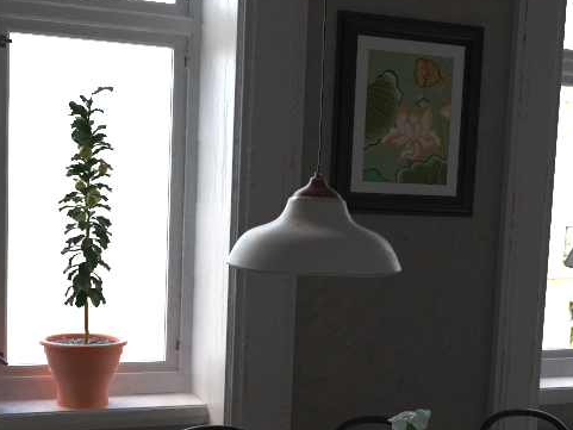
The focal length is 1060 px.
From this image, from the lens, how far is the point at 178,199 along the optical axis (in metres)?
3.54

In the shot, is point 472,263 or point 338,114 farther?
point 472,263

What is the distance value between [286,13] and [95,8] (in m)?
0.63

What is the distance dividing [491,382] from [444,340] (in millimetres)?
241

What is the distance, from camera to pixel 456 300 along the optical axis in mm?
3503

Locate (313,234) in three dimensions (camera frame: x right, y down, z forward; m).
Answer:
(0.06, 0.04, 2.16)

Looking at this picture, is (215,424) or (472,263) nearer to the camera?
(215,424)

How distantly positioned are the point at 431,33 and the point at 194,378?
136cm

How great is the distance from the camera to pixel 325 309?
3328mm

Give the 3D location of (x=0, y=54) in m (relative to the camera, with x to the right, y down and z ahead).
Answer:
(-0.87, -0.48, 3.32)

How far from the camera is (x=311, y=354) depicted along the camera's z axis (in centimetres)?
332

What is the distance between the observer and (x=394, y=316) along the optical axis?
3.42 metres

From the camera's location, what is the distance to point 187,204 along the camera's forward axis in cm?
353

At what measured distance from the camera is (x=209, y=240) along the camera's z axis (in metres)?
3.39

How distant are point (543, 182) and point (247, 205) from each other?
1.06m

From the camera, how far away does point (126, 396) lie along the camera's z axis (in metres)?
3.46

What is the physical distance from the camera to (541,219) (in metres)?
3.57

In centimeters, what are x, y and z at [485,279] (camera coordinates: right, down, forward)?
(67, 22, 354)

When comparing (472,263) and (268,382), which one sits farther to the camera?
(472,263)

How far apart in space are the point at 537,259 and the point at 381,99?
2.60ft

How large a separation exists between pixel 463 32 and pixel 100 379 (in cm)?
159
